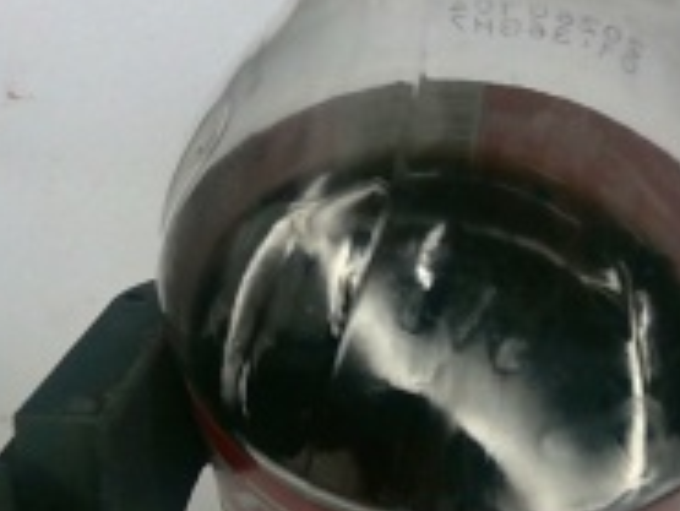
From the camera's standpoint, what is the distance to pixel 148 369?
0.08 metres

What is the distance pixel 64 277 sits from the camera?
24.4cm

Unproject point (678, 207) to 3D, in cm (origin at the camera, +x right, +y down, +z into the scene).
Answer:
(2.9, -0.4, 6.7)

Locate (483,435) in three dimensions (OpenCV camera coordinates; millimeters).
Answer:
(12, 15, 65)

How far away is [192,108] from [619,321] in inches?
9.49

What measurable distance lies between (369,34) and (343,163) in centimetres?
1.1

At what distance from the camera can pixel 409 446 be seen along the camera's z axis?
66 millimetres

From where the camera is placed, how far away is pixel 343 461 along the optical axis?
0.07m

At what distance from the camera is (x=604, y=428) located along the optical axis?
0.216 feet

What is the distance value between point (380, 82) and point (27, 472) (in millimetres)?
45

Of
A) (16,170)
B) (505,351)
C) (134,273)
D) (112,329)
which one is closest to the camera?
(505,351)

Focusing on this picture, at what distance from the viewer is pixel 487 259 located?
6.5 centimetres

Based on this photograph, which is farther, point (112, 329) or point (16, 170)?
point (16, 170)

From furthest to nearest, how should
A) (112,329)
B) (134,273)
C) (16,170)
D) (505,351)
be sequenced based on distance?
1. (16,170)
2. (134,273)
3. (112,329)
4. (505,351)

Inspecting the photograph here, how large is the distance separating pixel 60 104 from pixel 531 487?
26.3 cm

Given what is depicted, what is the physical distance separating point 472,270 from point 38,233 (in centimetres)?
21.7

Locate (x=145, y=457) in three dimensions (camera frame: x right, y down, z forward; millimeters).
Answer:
(-19, 20, 78)

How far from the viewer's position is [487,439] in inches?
2.57

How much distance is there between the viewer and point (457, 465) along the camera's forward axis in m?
0.07

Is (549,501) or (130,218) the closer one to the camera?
(549,501)

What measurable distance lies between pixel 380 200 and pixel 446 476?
0.93 inches

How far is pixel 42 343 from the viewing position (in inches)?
9.04

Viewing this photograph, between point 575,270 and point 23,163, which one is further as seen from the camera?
point 23,163
